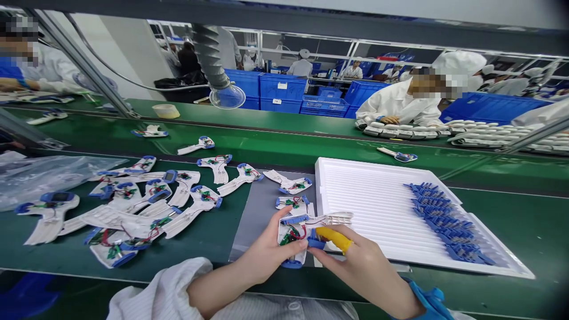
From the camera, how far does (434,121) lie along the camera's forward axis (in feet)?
3.083

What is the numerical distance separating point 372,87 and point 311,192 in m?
1.946

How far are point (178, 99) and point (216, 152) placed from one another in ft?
6.635

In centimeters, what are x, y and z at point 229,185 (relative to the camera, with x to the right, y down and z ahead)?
(-14.6, 9.1, 40.5)

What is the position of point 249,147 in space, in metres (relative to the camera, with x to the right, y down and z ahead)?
(-0.207, -0.133, 0.974)

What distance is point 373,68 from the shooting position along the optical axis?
209.96 inches

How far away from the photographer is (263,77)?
64.05 inches

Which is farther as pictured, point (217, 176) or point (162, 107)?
point (162, 107)

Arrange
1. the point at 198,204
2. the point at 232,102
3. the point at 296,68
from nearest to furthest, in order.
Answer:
the point at 198,204 → the point at 232,102 → the point at 296,68

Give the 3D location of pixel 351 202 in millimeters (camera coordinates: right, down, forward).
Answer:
(199, 147, 377)

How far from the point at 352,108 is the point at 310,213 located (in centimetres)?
203.0

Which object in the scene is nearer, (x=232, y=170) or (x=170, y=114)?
(x=232, y=170)

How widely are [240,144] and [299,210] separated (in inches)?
30.53

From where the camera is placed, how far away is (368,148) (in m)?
1.273

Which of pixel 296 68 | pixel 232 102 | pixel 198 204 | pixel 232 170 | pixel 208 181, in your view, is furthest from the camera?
pixel 296 68

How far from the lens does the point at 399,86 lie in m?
0.945

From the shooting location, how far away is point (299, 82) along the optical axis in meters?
1.593

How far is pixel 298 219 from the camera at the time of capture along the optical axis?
0.223m

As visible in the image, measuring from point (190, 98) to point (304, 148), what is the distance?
1.893m

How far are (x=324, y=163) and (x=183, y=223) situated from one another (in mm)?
431

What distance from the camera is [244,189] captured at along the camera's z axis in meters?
0.413

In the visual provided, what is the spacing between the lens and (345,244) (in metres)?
0.175
